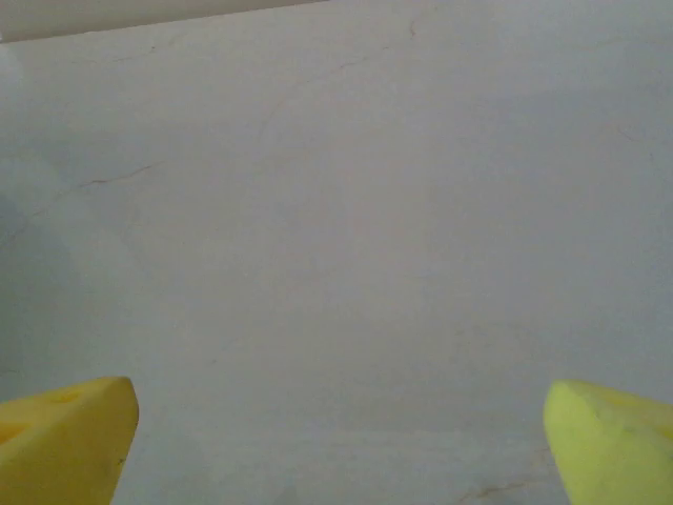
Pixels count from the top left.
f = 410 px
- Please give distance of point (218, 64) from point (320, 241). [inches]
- 8.5 inches.
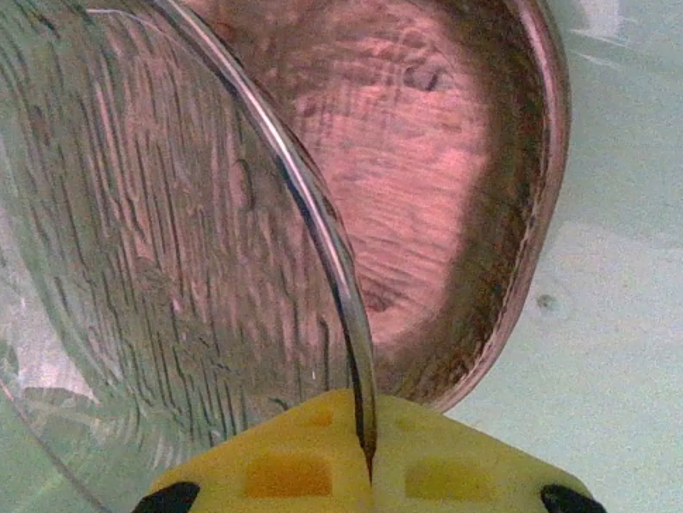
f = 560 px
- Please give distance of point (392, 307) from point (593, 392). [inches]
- 2.9 inches.
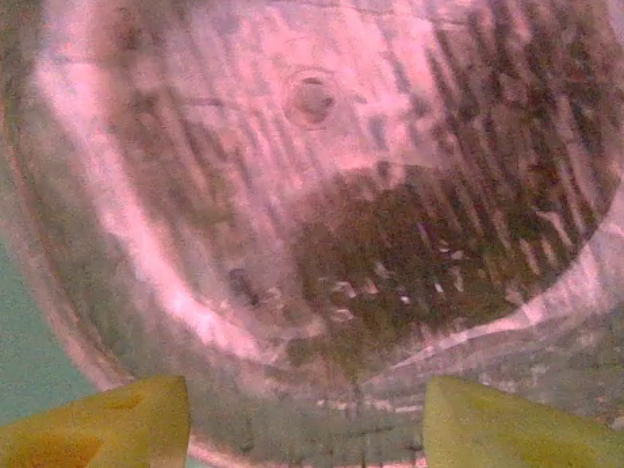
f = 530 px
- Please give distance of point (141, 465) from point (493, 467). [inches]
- 1.8 inches.
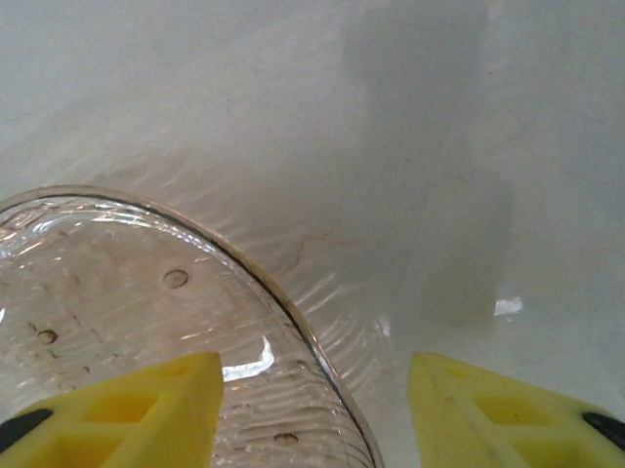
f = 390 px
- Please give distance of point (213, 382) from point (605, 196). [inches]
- 3.8 inches.
